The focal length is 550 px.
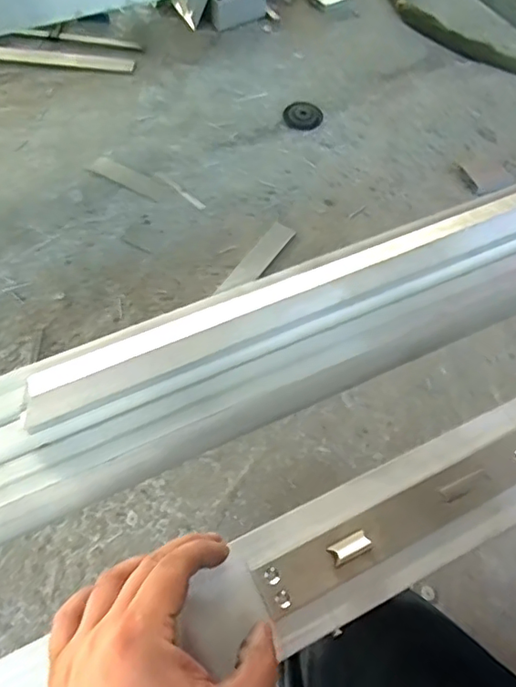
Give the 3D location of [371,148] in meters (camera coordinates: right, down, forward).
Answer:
(0.266, -0.458, 1.286)

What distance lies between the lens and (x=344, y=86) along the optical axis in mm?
1373

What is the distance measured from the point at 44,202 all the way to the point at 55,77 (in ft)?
1.214

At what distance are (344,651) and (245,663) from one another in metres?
0.211

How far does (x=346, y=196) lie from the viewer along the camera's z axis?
1.203 m

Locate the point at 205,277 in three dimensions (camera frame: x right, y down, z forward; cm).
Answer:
(-10.4, -13.1, 109.2)

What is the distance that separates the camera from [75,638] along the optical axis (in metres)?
0.286

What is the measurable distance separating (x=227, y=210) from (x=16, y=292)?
466 mm

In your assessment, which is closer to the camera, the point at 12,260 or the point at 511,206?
the point at 511,206

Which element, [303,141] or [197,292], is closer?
[197,292]

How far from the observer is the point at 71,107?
130.7 cm

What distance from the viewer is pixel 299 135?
131.7cm

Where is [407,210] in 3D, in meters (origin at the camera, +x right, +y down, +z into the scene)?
(0.323, -0.286, 1.183)

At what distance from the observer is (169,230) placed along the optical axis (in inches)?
45.22

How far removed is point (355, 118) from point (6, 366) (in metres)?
0.981

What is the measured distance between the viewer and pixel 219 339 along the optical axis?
429mm

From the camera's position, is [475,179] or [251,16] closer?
[475,179]

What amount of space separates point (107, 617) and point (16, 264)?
3.314 feet

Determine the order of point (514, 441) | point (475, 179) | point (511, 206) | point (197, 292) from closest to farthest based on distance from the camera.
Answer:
point (514, 441) < point (511, 206) < point (197, 292) < point (475, 179)

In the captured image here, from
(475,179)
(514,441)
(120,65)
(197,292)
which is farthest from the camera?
(120,65)

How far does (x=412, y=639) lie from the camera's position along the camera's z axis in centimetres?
43.0

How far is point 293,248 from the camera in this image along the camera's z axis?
112.5 centimetres

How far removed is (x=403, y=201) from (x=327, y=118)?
0.332 meters
